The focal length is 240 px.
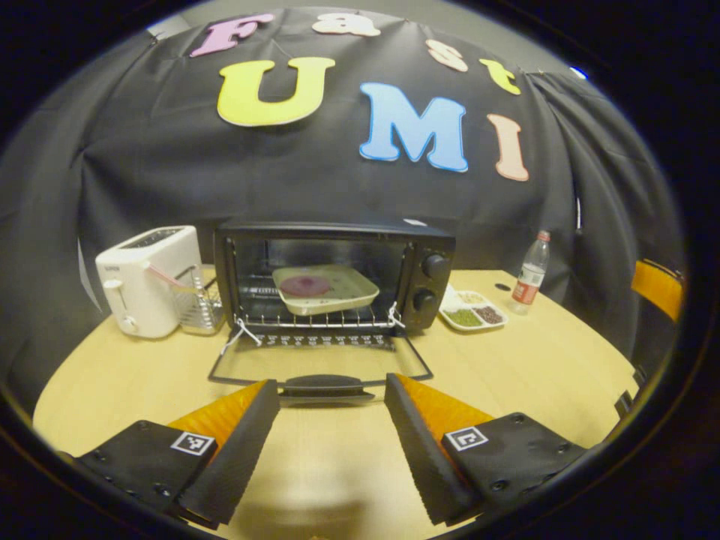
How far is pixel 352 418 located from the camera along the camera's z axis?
0.766 ft

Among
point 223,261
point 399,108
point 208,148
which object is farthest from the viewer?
point 399,108

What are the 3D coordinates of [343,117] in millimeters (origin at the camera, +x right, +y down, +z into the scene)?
(-25, -468, 527)

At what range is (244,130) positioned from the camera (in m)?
0.466

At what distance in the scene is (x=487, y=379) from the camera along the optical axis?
300mm

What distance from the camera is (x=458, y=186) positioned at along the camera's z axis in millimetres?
681

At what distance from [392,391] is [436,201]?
2.213 feet

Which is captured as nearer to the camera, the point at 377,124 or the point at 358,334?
the point at 358,334

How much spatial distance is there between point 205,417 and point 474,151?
0.909 meters

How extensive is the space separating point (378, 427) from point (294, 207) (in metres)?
0.576

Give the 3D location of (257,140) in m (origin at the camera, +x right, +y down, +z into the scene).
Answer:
(-0.246, -0.381, 0.490)

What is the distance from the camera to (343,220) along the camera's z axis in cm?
34.5

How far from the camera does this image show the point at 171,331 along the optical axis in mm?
322

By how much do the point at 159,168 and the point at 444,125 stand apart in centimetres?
85.6

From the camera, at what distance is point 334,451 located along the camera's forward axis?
0.184 m

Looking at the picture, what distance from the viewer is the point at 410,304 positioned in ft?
1.241

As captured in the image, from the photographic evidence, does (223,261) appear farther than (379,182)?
No

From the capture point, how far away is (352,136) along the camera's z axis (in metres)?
0.554

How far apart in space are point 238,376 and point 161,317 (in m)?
0.189

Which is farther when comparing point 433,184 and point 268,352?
point 433,184

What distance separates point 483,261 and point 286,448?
873mm

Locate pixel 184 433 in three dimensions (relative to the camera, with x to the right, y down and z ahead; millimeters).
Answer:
(-65, 75, 53)

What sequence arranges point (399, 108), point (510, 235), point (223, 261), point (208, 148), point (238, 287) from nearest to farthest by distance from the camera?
point (223, 261)
point (238, 287)
point (208, 148)
point (399, 108)
point (510, 235)
